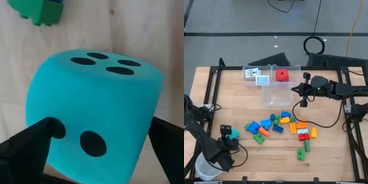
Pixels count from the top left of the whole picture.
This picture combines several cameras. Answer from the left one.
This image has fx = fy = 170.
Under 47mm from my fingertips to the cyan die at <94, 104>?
yes
